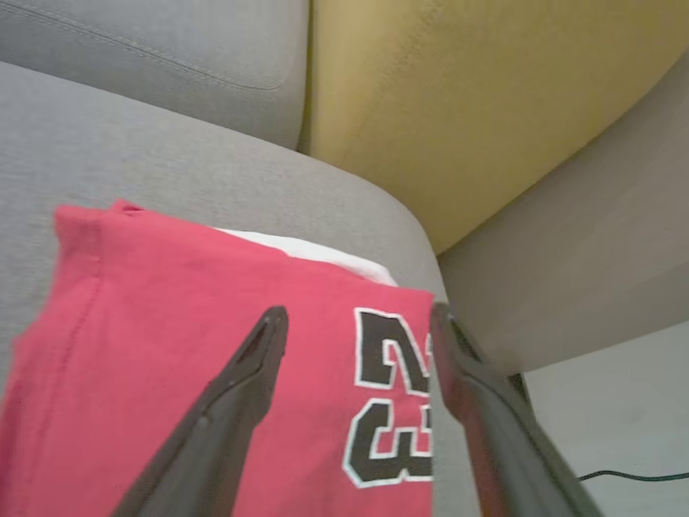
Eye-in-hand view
<question>Estimate the camera's range to point (108, 253).</question>
<answer>0.167 metres</answer>
<question>Tell which is farther away: point (495, 220) or point (229, 116).</question>
<answer>Point (495, 220)</answer>
<question>Tell me the distance from the viewpoint to point (291, 122).</question>
<answer>0.480 metres</answer>
<question>How far back from the lens is point (236, 186)?</question>
<answer>0.288 metres</answer>
<question>quick q: point (476, 81) farther from cam than point (618, 154)? Reply YES or NO.</question>
<answer>NO</answer>
<question>Point (618, 154) and point (236, 186): distance?</question>
<answer>0.444 metres</answer>
